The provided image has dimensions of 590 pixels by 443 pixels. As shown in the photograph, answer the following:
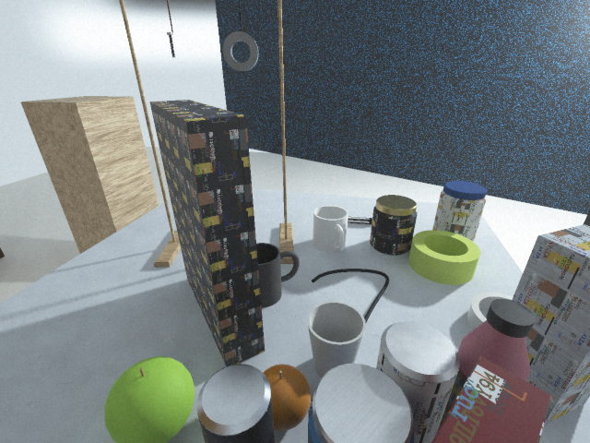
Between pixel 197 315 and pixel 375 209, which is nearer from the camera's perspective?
pixel 197 315

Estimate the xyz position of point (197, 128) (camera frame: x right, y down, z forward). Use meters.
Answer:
(-0.083, -0.079, 0.254)

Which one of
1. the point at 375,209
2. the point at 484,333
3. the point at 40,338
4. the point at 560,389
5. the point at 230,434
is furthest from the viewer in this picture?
the point at 375,209

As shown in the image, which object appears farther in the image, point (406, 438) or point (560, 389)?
point (560, 389)

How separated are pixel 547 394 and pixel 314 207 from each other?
0.68 m

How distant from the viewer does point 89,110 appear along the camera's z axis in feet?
5.15

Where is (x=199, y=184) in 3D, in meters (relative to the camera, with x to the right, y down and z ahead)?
(-0.087, -0.034, 0.273)

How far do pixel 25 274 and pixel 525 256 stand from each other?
3593 millimetres

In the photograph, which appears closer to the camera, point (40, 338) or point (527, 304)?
point (527, 304)

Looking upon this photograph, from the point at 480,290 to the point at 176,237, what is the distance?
0.61 meters

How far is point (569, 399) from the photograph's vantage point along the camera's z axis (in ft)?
1.02

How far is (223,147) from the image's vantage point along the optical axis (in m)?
0.27

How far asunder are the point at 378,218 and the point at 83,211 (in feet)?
6.21

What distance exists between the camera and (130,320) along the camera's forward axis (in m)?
0.46

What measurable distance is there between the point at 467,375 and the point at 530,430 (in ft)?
0.35

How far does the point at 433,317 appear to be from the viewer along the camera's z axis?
18.10 inches

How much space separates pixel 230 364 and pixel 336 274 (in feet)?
0.83

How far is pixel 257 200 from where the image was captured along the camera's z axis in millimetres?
885

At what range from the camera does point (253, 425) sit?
199 millimetres

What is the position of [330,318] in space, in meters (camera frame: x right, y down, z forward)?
(0.046, 0.126, 0.387)

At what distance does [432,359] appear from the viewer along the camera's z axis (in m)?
0.25

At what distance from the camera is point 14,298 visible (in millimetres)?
510

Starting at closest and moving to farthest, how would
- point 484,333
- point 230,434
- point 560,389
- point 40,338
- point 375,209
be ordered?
point 230,434 < point 484,333 < point 560,389 < point 40,338 < point 375,209
